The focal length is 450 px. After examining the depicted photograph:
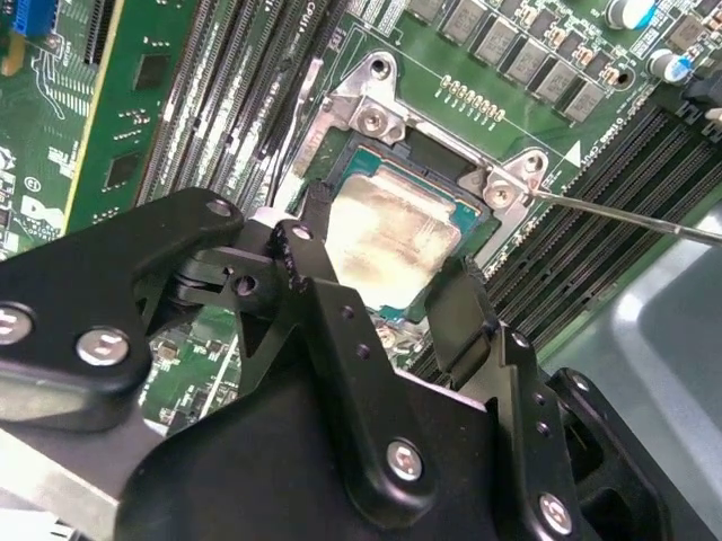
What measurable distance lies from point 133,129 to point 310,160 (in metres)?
0.050

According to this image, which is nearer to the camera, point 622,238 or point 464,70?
point 464,70

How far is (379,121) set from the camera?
13.0 centimetres

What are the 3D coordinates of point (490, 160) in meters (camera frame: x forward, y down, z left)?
(0.137, -0.033, -0.040)

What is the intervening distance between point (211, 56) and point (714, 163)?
6.05 inches

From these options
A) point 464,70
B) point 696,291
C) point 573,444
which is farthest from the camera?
point 696,291

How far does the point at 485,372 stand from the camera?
4.30 inches

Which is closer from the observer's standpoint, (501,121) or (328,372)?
(328,372)

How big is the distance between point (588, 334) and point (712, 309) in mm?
43

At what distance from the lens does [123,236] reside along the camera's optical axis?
0.079m

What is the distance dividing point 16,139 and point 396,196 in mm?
120

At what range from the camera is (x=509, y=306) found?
169mm

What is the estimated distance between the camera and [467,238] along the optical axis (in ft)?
0.499

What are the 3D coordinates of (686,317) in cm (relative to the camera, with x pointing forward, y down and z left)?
(14.5, 1.6, -10.8)

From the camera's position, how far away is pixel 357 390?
6.8 centimetres

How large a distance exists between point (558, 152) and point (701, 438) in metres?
0.092

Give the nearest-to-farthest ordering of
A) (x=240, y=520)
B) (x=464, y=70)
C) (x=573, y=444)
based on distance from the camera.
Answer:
(x=240, y=520), (x=573, y=444), (x=464, y=70)

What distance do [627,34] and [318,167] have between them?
3.67 inches

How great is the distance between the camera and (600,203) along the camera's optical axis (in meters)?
0.145

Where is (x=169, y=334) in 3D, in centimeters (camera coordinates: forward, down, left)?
(18.3, 2.7, 7.7)

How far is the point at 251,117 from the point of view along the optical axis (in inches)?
5.21

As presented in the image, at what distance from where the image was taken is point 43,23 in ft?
0.385

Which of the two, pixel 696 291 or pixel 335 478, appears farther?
pixel 696 291
